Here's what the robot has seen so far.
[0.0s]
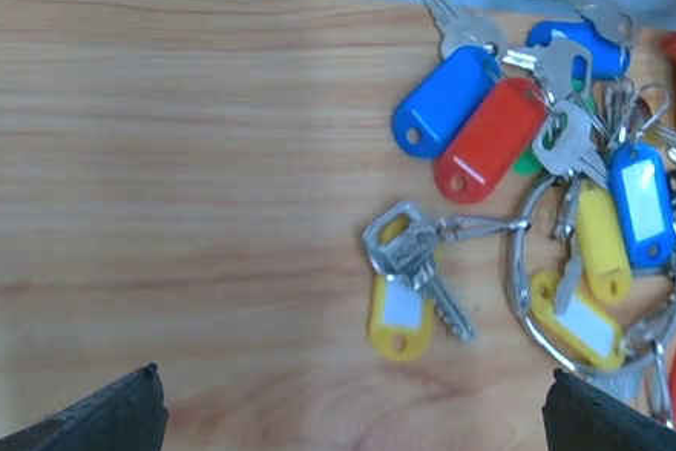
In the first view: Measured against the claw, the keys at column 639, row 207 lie right.
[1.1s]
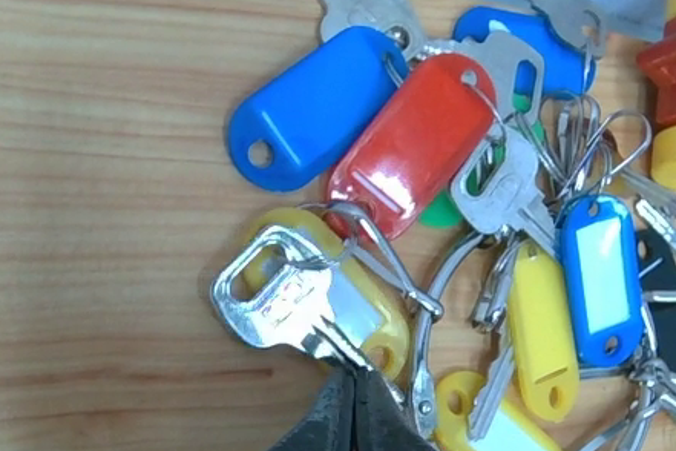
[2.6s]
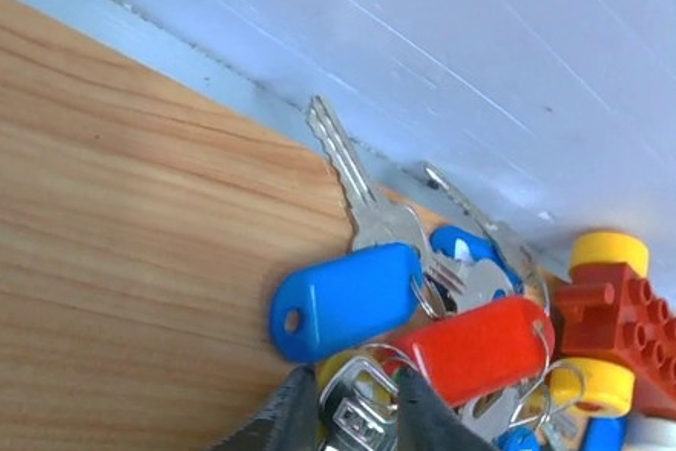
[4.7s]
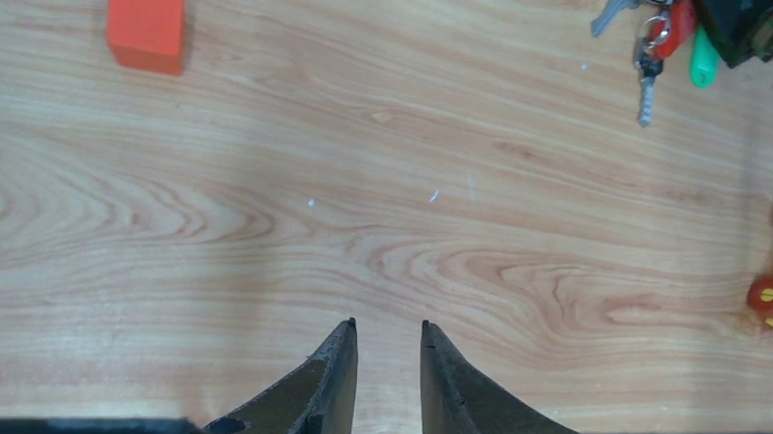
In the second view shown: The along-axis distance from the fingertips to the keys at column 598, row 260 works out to 3.7 centimeters.
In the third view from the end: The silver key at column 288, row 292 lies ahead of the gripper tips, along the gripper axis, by 0.8 centimeters.
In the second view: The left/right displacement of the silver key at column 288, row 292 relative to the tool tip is 1.3 centimeters left.
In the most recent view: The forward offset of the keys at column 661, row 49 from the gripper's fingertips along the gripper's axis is 21.7 centimeters.
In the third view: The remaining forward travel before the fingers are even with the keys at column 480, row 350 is 1.1 centimeters.
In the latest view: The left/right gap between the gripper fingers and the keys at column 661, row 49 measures 16.7 centimeters right.
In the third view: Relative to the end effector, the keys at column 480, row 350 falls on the right.
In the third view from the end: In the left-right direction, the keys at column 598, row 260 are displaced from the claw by 6.3 centimeters right.
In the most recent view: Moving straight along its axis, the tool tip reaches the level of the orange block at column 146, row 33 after 9.9 centimeters.
